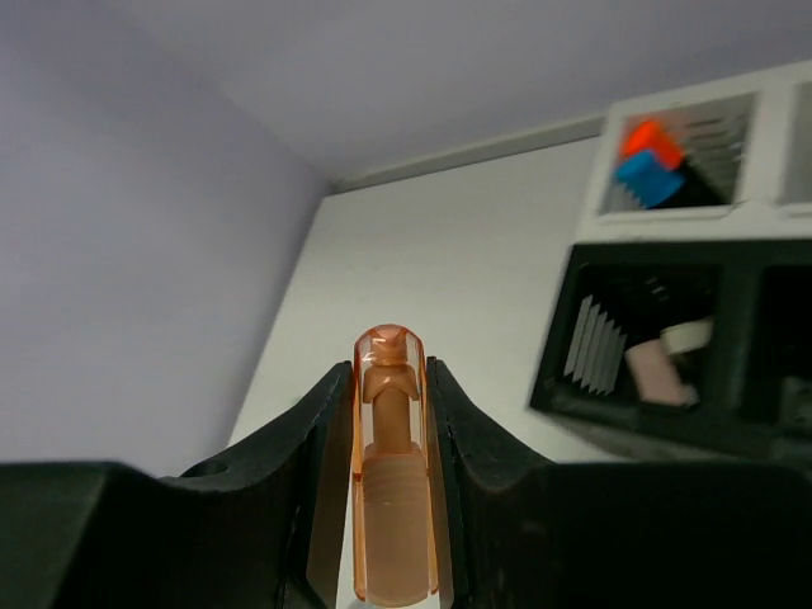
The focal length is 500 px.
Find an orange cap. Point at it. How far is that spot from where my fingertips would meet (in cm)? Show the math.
Where the fingertips would meet: pixel (390, 373), depth ≈ 14.9 cm
Orange cap: pixel (650, 136), depth ≈ 31.3 cm
Forward = object depth - fingertip depth = 31.3 - 14.9 = 16.4 cm
Right of the fingertips ≈ 15.8 cm
Down from the fingertips ≈ -12.8 cm
Straight-line distance = √(forward² + right² + down²) = √(16.4² + 15.8² + (-12.8)²) = 26.1 cm
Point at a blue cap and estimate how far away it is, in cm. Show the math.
Position in the image: (641, 174)
Edges: (628, 157), (668, 197)
Size in pixels = √((668 - 628)² + (197 - 157)²) = 57 px
Real size ≈ 3.5 cm
Depth = focal length · real size / size in pixels = 500 · 3.5 / 57 = 30.7 cm
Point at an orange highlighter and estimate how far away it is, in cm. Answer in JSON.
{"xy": [393, 532], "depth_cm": 14.7}
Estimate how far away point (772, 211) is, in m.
0.244
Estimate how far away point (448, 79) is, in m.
0.557
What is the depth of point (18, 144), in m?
0.536
